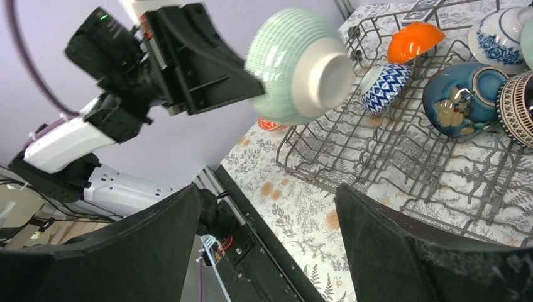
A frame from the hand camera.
Would someone who claims the blue-and-white bowl at pixel (382, 84) lies right of the image centre be mistaken?
A) no
B) yes
A)
Sorting detections by x descending, would the dark blue bowl at pixel (459, 97) come after or before an object sitting exactly at the image centre?
A) before
B) after
A)
